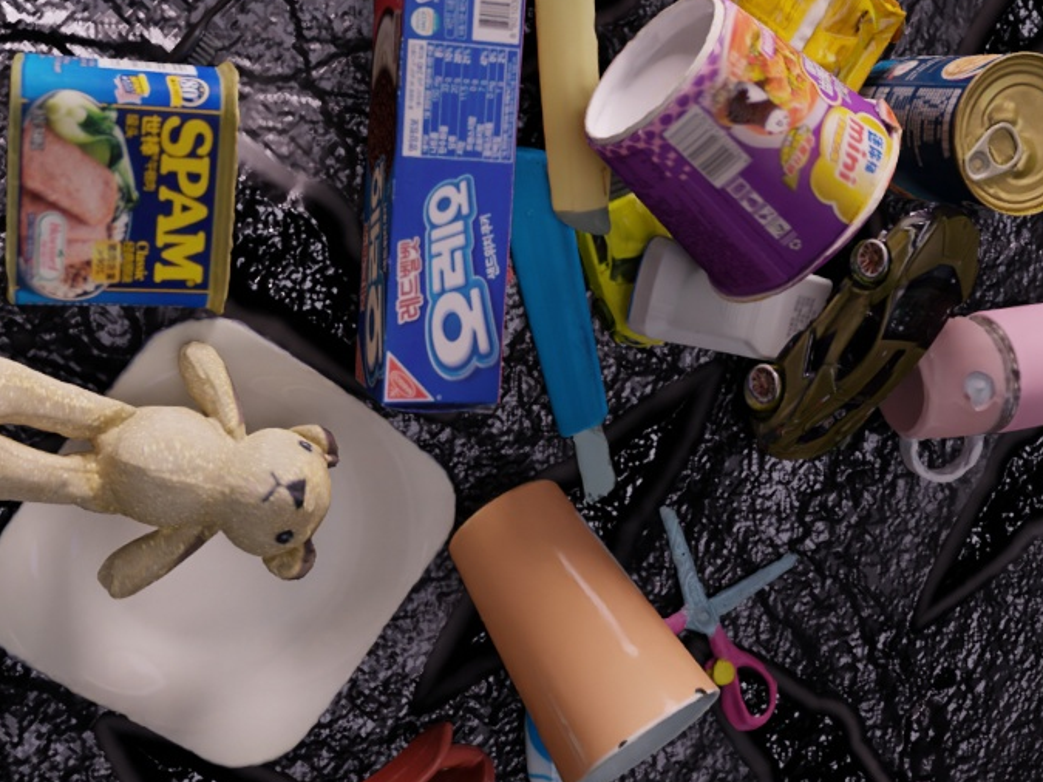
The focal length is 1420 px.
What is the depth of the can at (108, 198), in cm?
56.8
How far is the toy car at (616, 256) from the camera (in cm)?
68.0
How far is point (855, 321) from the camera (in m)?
0.673
